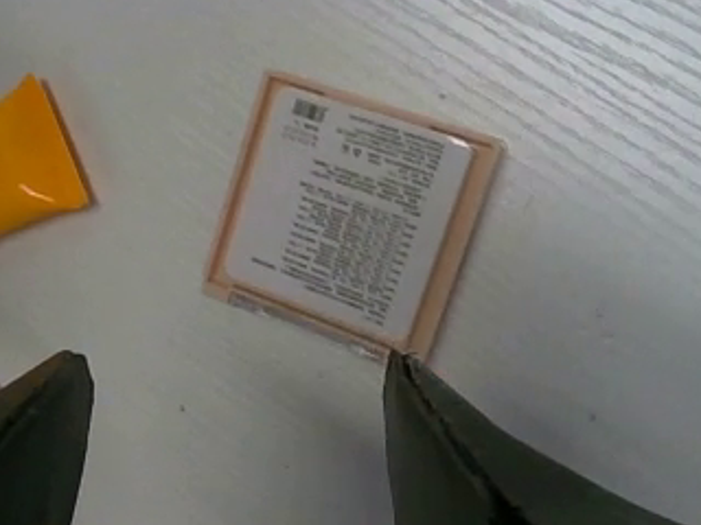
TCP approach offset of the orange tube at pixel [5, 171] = 12.0 centimetres
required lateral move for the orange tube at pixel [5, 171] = left
